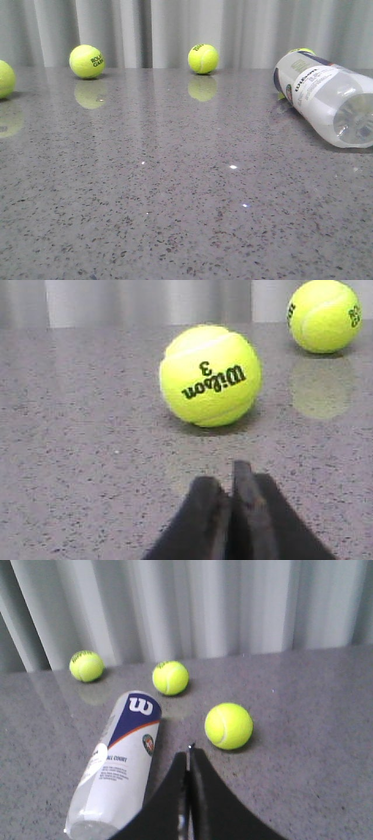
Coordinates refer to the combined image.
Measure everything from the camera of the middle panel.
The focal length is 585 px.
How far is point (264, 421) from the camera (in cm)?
40.5
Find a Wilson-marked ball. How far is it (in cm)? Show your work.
Pixel: (212, 375)
Edges: (164, 358), (258, 396)
Span in the image = sqrt((258 - 164)^2 + (396 - 358)^2) = 101 px
Real span ≈ 6.6 cm
Distance = focal length * real span / span in the image = 585 * 6.6 / 101 = 38.2 cm
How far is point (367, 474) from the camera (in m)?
0.331
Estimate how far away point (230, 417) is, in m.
0.382
